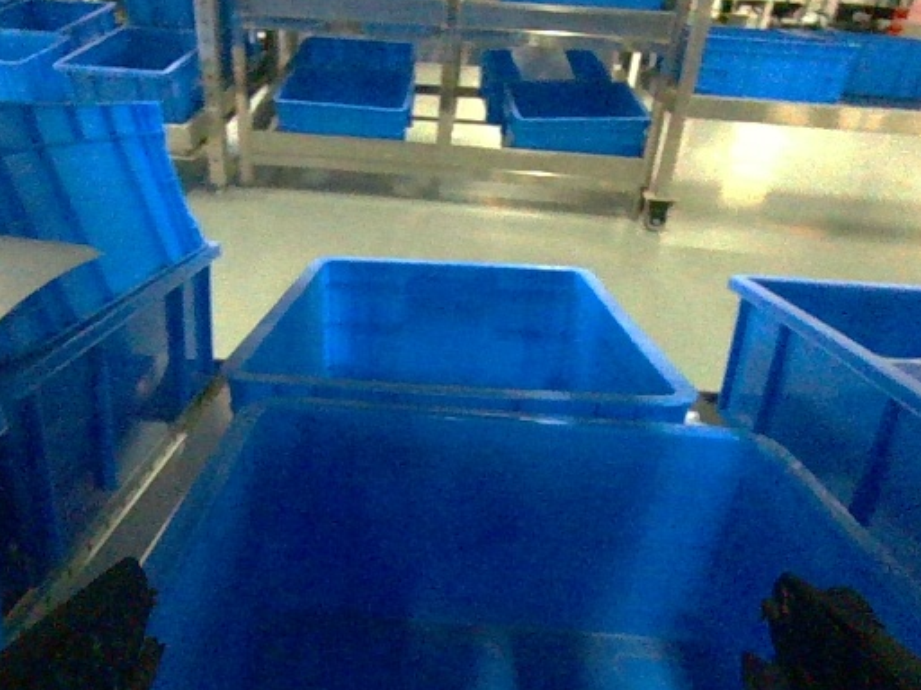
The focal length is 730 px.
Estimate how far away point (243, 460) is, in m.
0.401
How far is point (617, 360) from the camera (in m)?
0.644
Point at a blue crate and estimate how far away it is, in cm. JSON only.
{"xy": [491, 336], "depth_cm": 87.8}
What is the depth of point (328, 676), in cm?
45.9
